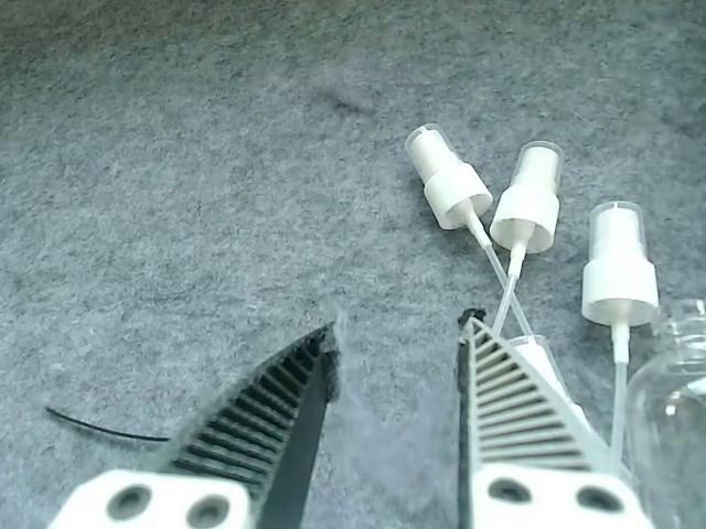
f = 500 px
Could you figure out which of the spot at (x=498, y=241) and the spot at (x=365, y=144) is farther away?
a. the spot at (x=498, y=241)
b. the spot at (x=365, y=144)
b

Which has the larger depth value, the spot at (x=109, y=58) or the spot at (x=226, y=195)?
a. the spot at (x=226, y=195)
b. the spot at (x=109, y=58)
b

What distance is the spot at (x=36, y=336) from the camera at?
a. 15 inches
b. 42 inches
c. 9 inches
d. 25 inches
c

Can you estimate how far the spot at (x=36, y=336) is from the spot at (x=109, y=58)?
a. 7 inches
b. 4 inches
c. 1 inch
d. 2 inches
a

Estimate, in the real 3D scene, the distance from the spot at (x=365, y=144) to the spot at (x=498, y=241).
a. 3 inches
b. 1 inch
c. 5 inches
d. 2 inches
a

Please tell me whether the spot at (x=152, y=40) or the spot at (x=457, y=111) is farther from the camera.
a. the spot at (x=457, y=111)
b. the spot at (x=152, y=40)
b

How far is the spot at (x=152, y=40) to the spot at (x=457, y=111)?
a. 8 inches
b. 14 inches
a

